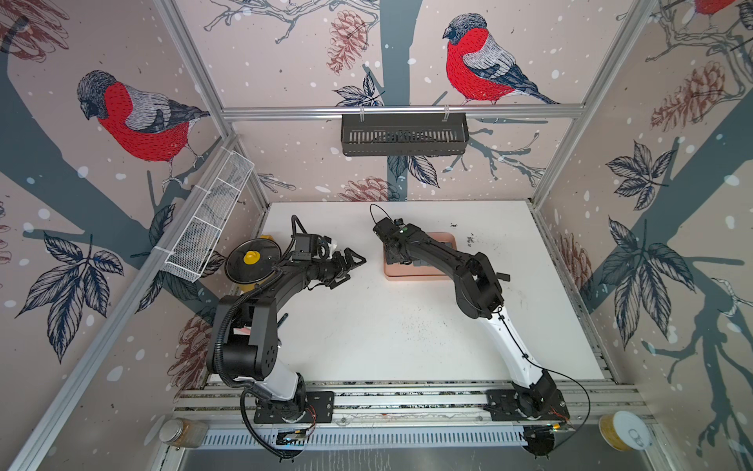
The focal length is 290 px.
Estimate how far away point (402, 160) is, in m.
1.124
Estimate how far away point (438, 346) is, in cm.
85.3
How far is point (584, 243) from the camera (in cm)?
98.2
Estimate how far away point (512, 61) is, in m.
0.855
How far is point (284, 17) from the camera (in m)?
0.768
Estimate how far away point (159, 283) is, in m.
0.718
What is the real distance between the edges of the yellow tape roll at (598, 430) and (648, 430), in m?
0.101
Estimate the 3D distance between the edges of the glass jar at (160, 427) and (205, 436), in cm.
11.5
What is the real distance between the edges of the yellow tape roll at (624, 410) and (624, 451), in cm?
8.4
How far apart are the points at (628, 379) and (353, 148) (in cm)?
105.5
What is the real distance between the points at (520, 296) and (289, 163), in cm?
96.4
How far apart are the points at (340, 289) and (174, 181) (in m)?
0.551
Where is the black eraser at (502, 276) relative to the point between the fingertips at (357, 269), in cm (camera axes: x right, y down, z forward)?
49.9, 3.9, 9.7
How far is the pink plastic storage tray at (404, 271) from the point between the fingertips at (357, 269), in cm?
18.4
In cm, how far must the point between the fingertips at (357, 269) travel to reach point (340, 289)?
8.1
